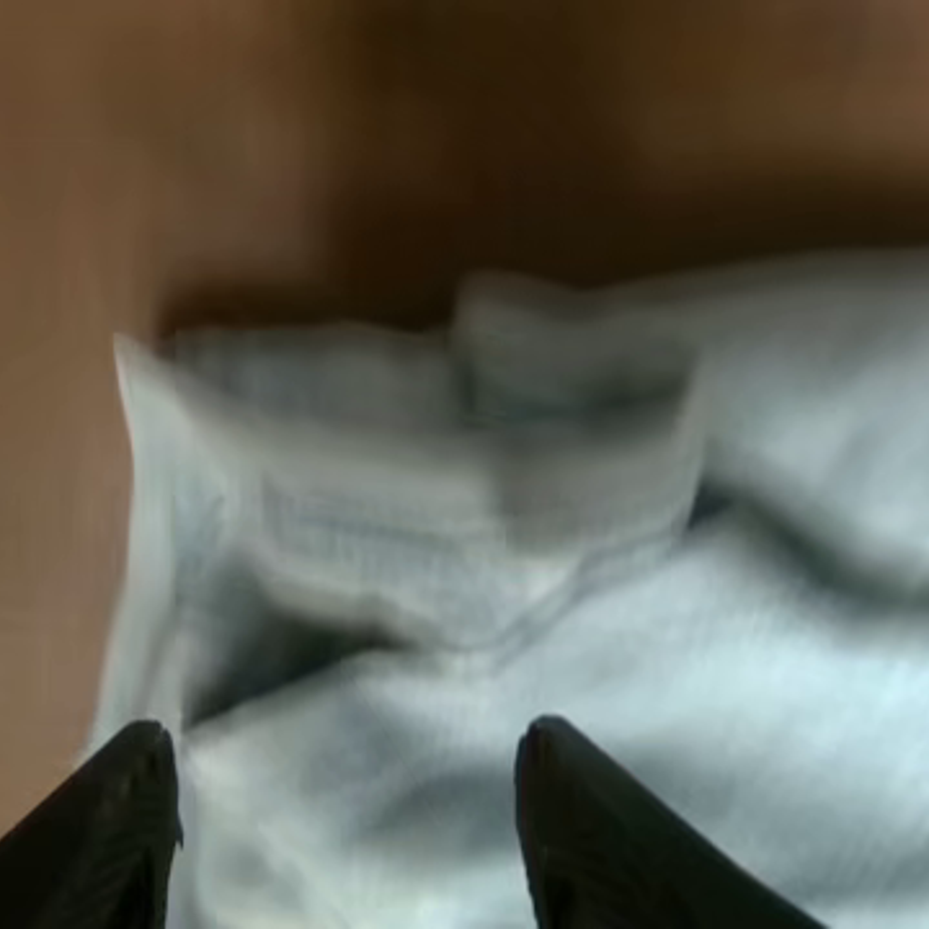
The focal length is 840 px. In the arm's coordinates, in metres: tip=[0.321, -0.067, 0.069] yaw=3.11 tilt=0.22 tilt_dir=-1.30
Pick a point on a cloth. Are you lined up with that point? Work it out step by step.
Cloth: pixel (429, 569)
Spot straight below the gripper: (367, 540)
Error right in the image ≈ 0.013 m
Error up in the image ≈ -0.006 m
Image right, in the arm's axes = (cos(yaw), sin(yaw)) = (cos(3.11), sin(3.11)) = (-1.000, 0.032)
Image up, in the arm's axes = (-sin(yaw), cos(yaw)) = (-0.032, -1.000)
Move = error right × image right + error up × image up = 0.013 × (-1.000, 0.032) + (-0.006) × (-0.032, -1.000) = (-0.013, 0.006) m
Goal = tip + move = (0.321, -0.067) + (-0.013, 0.006) = (0.308, -0.061) m
Distance to move = √((-0.013)² + 0.006²) = 0.014 m
Lined up (within 0.02 m)? 0.014 < 0.02, so yes
